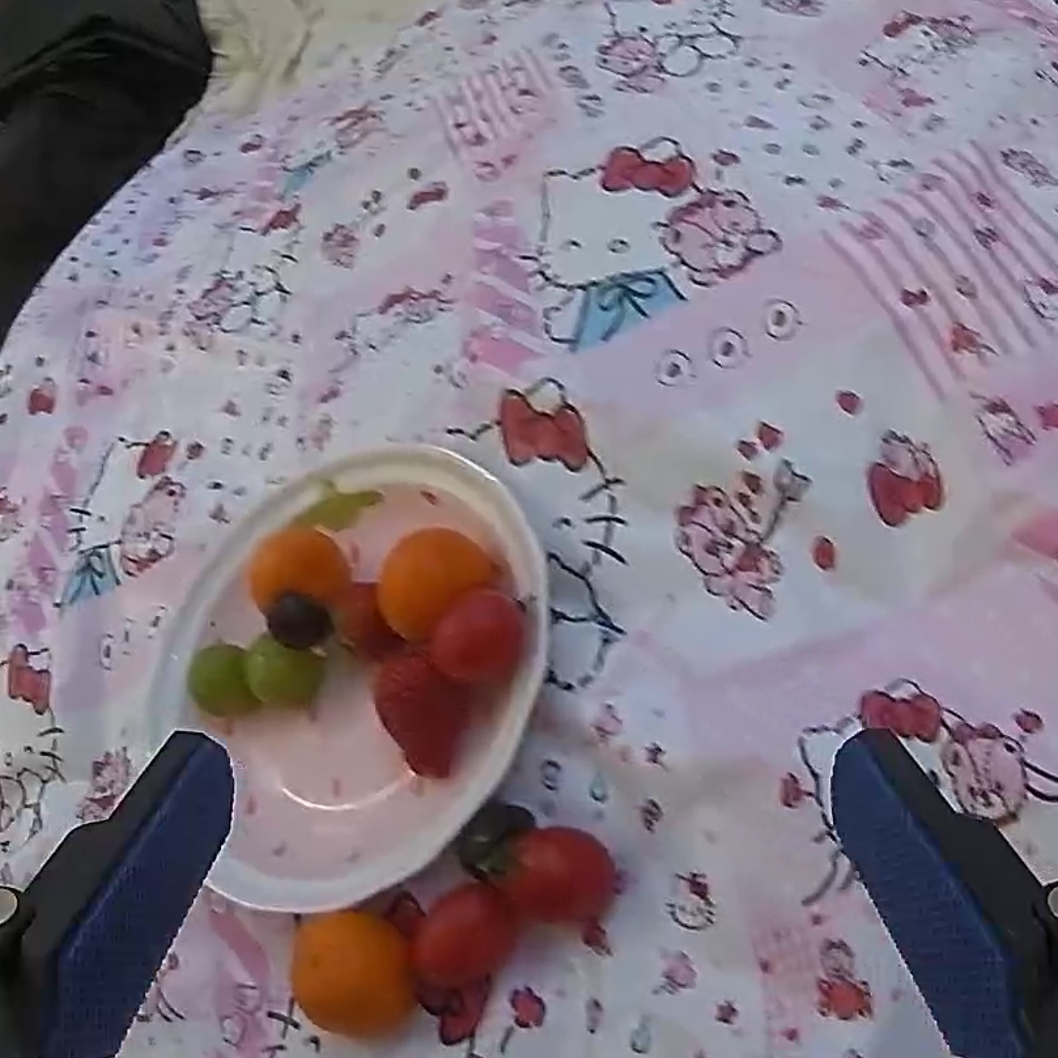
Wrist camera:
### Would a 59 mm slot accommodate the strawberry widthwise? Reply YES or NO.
YES.

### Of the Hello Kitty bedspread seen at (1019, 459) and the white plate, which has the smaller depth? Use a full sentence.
Measured from the camera, the closer of the Hello Kitty bedspread and the white plate is the Hello Kitty bedspread.

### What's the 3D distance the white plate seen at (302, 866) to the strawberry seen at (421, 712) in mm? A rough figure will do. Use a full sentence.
The 3D distance between the white plate and the strawberry comes to 77 mm.

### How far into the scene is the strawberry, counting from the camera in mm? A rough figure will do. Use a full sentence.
The z-distance from the camera to the strawberry is 272 mm.

